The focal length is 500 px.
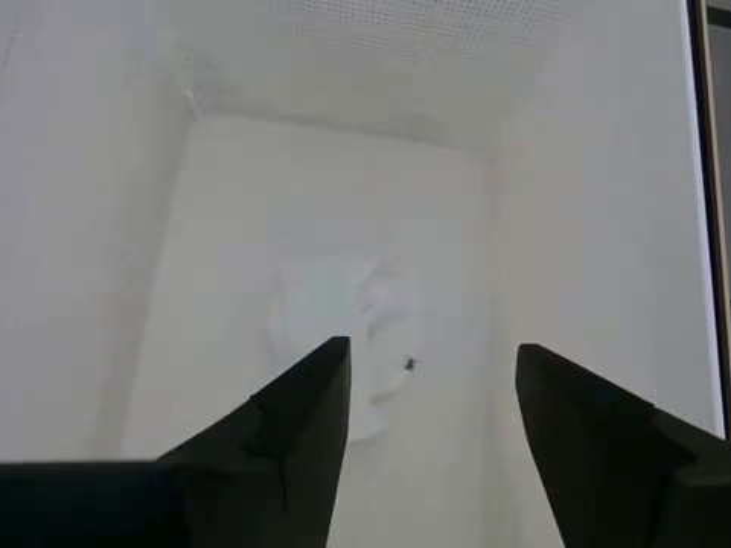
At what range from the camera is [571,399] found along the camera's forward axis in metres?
0.079

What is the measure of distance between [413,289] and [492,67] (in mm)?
173

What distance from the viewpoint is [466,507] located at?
0.357 metres

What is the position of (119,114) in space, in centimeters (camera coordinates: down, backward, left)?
(-9.7, -30.6, 14.9)

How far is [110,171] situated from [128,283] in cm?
8.0

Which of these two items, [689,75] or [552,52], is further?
[552,52]

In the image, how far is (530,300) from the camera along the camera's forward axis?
13.46 inches

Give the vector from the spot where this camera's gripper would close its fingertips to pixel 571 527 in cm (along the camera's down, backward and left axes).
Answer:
(2.3, 2.9, -1.8)

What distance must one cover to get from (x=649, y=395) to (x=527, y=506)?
0.142 meters

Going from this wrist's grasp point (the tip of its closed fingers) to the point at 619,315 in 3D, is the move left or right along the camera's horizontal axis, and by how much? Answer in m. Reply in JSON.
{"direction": "right", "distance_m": 0.113}

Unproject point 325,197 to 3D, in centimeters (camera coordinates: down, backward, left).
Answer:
(-6.3, -40.9, 3.3)

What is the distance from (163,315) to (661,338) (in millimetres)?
325

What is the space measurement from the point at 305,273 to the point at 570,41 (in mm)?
243

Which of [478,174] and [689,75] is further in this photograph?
[478,174]

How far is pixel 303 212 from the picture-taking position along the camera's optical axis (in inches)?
15.88

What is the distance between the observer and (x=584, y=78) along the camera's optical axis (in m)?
0.293

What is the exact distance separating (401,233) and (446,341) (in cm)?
9.5

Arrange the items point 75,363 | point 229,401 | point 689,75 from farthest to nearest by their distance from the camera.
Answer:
point 229,401 → point 75,363 → point 689,75

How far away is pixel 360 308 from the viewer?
15.06 inches

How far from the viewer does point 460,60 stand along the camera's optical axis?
0.334 meters

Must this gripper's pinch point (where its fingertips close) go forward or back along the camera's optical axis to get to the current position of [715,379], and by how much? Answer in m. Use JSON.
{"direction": "forward", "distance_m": 0.072}

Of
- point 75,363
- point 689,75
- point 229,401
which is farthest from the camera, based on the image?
point 229,401

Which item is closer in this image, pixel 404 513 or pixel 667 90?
pixel 667 90

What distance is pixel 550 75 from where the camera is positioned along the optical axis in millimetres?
331

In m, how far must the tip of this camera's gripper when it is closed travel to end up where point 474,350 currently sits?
0.290

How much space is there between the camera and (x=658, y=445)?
0.201 ft

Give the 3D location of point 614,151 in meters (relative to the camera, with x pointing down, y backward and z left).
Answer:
(-0.066, -0.260, -0.135)
